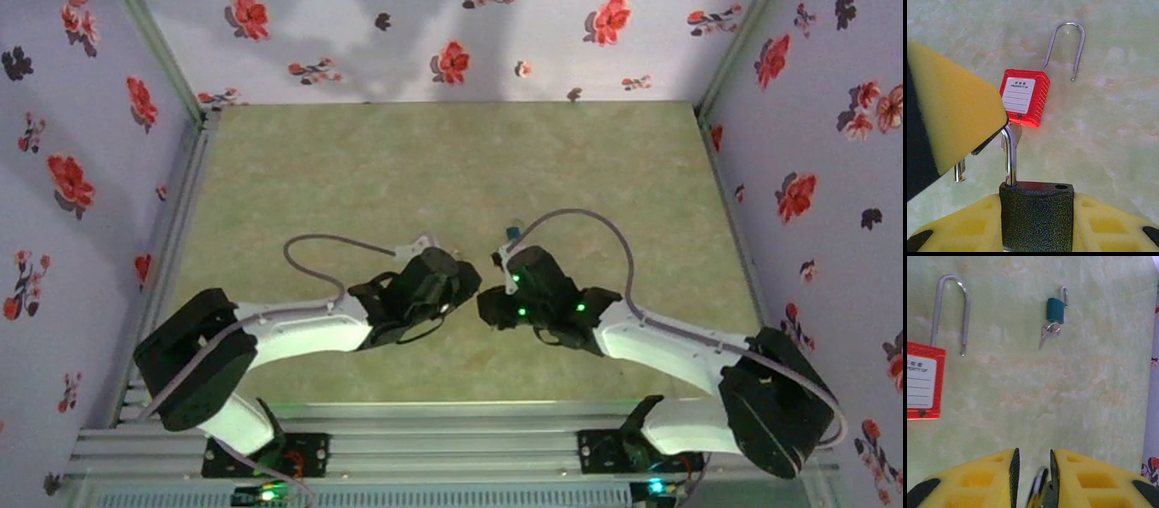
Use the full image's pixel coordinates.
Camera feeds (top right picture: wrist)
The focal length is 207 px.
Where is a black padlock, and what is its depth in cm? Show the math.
Location: (1037, 220)
Edges: (999, 188), (1073, 188)
Size in pixels = 1073 - 999 = 74 px
Physical size ≈ 3.1 cm
Depth = focal length * physical size / size in pixels = 207 * 3.1 / 74 = 8.7 cm
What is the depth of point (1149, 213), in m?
0.140
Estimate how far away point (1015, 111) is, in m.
0.171
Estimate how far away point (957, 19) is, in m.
0.254
